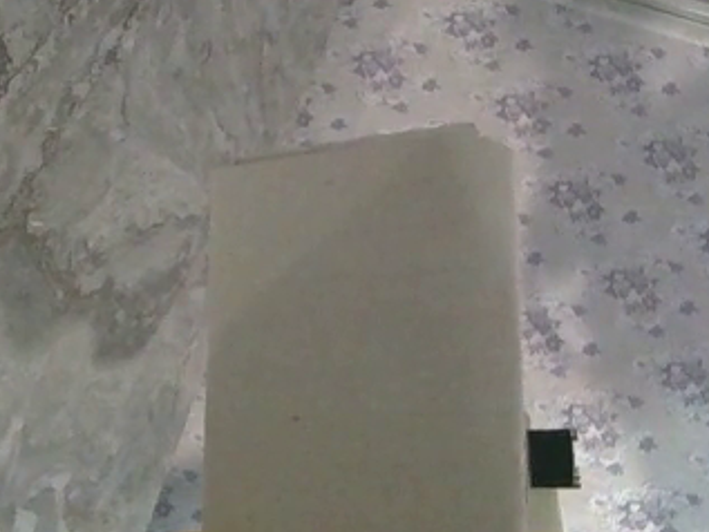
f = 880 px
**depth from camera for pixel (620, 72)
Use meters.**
0.75 meters

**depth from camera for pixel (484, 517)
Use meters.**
0.07 meters

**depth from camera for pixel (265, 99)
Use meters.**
0.55 meters

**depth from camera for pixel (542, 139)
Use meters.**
0.75 meters

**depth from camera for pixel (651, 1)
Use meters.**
0.74 meters

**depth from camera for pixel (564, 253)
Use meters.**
0.73 meters

